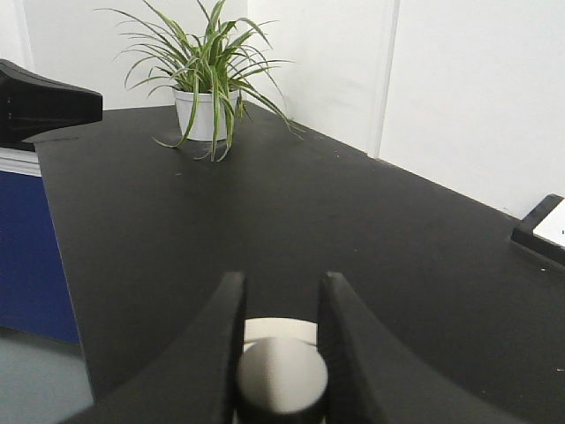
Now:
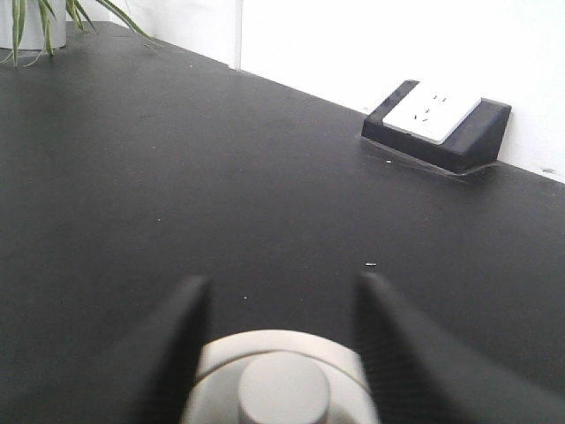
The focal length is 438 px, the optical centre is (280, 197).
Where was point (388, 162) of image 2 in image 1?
[543, 270]
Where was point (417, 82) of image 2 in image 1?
[560, 198]
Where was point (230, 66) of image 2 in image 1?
[369, 155]
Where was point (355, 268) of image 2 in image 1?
[548, 370]
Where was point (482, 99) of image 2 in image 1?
out of view
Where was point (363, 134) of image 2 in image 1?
[512, 238]
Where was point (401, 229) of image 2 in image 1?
out of view
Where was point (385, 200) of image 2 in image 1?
[552, 309]
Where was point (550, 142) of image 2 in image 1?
out of view
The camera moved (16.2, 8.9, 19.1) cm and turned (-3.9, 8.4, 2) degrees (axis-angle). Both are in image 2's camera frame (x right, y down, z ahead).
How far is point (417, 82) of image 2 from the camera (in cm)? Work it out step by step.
Match in image 1: (560, 198)
Lens distortion: small
With the camera's turn undone = (560, 198) rotated by (3.9, -8.4, -2) degrees = (477, 161)
Shift in y = 161 - 82 = 79 px
Pixels from centre = 161 - 197 = -36 px
Depth = (focal length × move down - pixels from centre × move ahead) / shift = (438 × 8.9 - (-36) × 19.1) / 79 = (3898.2 - (-687.6)) / 79 = 4585.8 / 79 = 58.0 cm
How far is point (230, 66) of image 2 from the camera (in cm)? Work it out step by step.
Match in image 1: (369, 155)
Lens distortion: small
With the camera's turn undone = (369, 155) rotated by (3.9, -8.4, -2) degrees = (302, 124)
Shift in x = 302 - 230 = 72 px
Pixels from centre = 302 - 280 = 22 px
Depth = (focal length × move right - pixels from centre × move ahead) / shift = (438 × 16.2 - 22 × 19.1) / 72 = (7095.6 - 420.2) / 72 = 6675.4 / 72 = 92.7 cm
